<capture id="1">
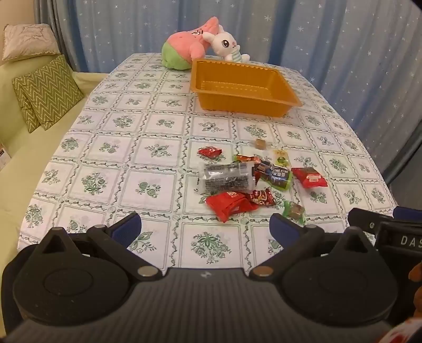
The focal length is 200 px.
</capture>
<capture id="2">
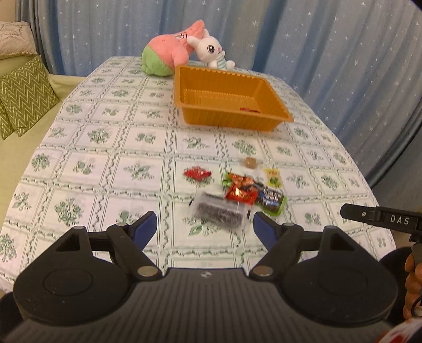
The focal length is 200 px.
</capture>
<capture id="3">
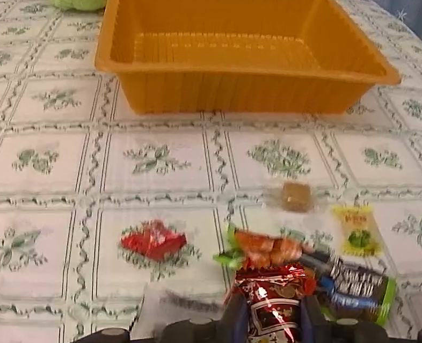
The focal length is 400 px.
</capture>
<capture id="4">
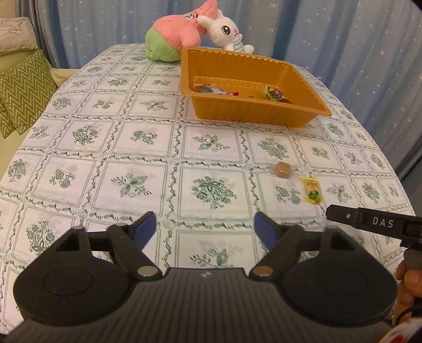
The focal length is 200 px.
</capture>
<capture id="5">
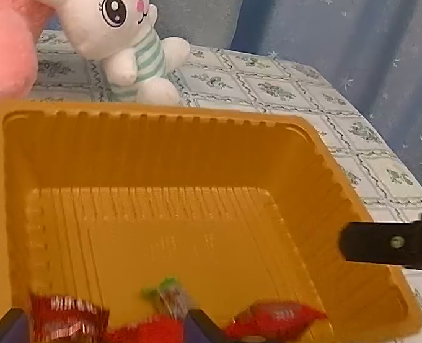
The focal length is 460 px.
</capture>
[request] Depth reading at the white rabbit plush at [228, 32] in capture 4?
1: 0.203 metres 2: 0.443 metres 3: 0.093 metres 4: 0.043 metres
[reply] 2: 0.443 metres
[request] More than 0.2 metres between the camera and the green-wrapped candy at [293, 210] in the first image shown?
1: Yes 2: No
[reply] 1: Yes
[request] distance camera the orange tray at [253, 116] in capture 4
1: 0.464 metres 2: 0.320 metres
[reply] 2: 0.320 metres
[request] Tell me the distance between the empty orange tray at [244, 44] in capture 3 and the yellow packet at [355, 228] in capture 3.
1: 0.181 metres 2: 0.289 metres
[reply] 2: 0.289 metres
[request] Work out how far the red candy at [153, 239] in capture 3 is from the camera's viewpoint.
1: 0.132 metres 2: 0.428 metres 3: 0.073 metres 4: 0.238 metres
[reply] 4: 0.238 metres
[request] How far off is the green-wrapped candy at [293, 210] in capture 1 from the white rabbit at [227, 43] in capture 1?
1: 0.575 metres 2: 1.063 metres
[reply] 1: 0.575 metres
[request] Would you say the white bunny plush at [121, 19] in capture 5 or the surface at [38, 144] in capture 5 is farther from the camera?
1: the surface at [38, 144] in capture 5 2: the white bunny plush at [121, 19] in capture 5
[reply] 2: the white bunny plush at [121, 19] in capture 5
